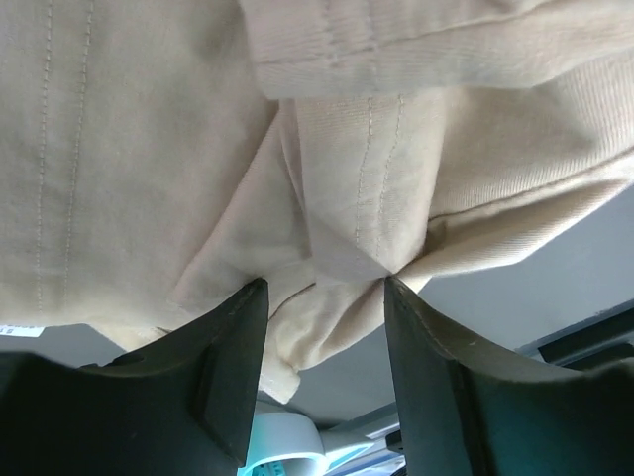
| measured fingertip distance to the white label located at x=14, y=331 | 117mm |
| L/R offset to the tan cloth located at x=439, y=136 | 29mm to the right |
